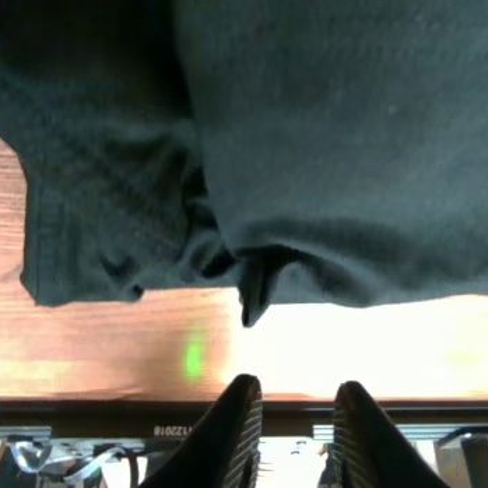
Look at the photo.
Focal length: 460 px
Operator: How much approach distance remains between the fingertips and the black fabric at pixel (217, 88) (mm)? Leave out the unit.
Robot: 36
Operator: Looking at this frame, should the TCP go left to align with the black fabric at pixel (217, 88)? Answer yes or no.
Robot: yes
Operator: Camera frame question: should the TCP go up or down to point at the black fabric at pixel (217, 88)?
Robot: up
